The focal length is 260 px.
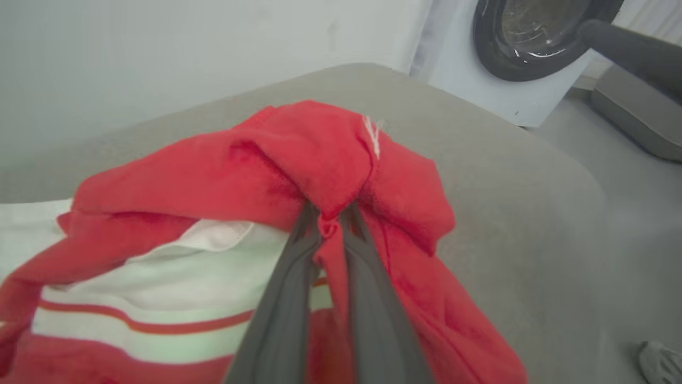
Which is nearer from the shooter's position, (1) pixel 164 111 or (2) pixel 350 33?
(1) pixel 164 111

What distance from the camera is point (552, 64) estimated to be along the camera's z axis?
0.929 metres

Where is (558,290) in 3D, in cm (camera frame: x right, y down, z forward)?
(19.5, 9.5, 22.2)

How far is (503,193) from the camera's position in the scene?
0.984 feet

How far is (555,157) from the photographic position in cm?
38.0

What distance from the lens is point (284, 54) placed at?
583mm

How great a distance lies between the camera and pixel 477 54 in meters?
0.965

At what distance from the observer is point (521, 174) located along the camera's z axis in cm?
33.4

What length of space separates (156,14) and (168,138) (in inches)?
10.05

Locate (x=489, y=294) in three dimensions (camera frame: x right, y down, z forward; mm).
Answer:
(122, 89, 206)

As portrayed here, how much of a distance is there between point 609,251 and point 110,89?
69.1 centimetres

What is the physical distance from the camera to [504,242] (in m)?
0.249

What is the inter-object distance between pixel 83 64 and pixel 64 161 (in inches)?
8.65

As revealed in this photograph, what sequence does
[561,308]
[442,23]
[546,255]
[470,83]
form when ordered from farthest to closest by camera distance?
[470,83], [442,23], [546,255], [561,308]

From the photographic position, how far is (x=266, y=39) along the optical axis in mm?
531

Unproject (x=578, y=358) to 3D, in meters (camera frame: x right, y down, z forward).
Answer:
(0.181, 0.132, 0.183)

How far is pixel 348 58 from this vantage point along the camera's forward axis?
74.2cm

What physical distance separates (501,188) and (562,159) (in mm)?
165

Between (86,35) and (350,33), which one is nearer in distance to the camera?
(86,35)

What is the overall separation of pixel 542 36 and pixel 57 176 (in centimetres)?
128.3

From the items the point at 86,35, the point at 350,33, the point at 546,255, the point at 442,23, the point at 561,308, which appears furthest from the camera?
the point at 442,23

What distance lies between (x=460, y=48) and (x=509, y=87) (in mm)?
260

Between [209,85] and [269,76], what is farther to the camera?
[269,76]
